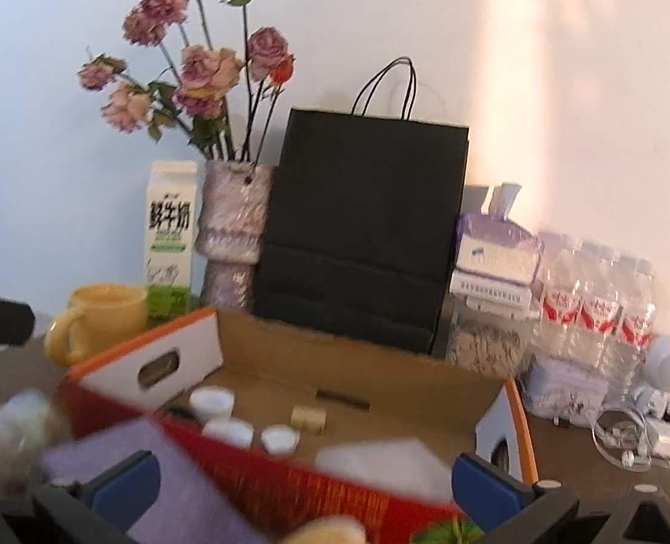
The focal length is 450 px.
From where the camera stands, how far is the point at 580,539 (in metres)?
0.07

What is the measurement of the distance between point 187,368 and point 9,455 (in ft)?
0.73

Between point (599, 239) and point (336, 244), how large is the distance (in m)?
0.40

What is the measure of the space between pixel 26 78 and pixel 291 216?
3.165 ft

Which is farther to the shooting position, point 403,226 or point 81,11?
point 81,11

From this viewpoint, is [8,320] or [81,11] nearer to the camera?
[8,320]

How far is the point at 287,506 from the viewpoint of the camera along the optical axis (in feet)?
0.78

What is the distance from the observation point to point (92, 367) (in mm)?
304

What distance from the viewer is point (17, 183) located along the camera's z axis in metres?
0.98

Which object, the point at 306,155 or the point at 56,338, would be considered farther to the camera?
the point at 306,155

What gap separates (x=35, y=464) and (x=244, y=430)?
17.4 centimetres

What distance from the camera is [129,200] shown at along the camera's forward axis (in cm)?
85.5

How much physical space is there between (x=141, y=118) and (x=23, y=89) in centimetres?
74.9

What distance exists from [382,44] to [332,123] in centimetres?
19.6

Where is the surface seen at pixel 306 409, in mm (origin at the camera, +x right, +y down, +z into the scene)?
(-27, 131, 412)

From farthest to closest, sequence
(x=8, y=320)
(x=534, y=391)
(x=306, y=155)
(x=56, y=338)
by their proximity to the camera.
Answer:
(x=306, y=155)
(x=534, y=391)
(x=56, y=338)
(x=8, y=320)

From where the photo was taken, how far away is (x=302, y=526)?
0.782 ft

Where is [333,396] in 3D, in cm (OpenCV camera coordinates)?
(-0.1, 13.3, 46.7)

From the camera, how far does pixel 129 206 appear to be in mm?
855

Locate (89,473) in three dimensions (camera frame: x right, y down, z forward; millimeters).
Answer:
(-117, 92, 173)

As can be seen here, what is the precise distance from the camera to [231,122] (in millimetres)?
644

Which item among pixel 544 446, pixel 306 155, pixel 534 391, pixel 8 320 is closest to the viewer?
pixel 8 320

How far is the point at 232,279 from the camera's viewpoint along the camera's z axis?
672mm
